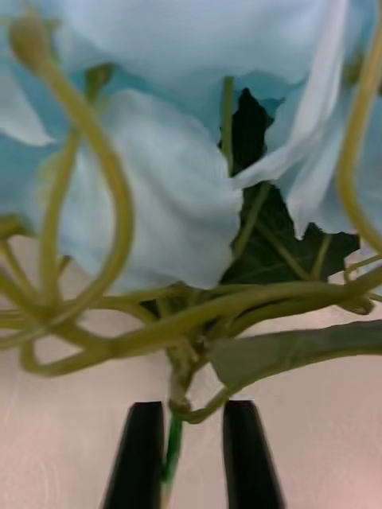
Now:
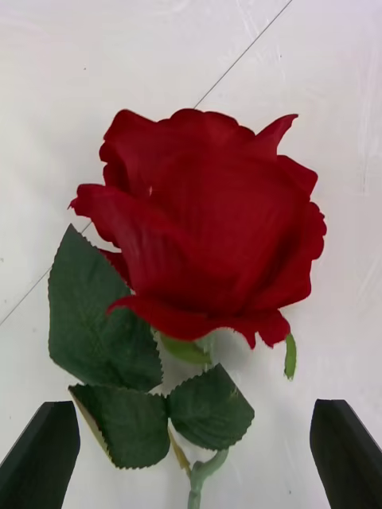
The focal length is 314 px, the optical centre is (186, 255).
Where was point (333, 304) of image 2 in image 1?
out of view
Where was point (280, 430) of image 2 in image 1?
out of view
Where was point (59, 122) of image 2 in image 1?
out of view
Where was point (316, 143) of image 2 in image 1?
out of view
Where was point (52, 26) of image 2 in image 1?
out of view
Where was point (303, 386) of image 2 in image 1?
out of view
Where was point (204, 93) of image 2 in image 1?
out of view
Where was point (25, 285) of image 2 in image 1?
out of view
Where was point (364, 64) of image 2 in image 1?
out of view
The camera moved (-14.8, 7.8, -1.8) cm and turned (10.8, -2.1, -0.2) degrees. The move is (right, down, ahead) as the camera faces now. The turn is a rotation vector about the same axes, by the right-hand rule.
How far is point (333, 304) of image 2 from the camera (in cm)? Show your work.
In image 1: out of view, so can't triangulate
Depth by eye ≈ 13.7 cm
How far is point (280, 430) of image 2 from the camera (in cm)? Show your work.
In image 1: out of view, so can't triangulate
Depth by eye ≈ 14.4 cm
